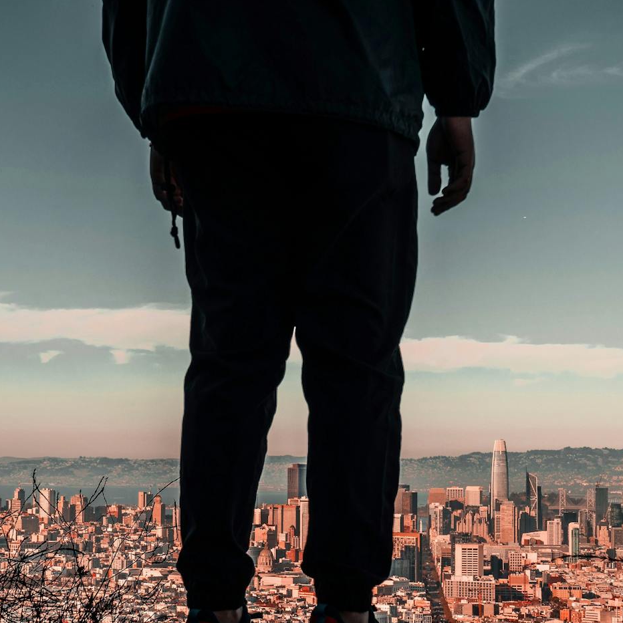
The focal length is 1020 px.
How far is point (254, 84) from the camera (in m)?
1.607
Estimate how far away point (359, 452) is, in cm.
166.8
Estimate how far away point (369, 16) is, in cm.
163.4
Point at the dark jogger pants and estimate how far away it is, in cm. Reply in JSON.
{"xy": [340, 309], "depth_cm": 166.2}
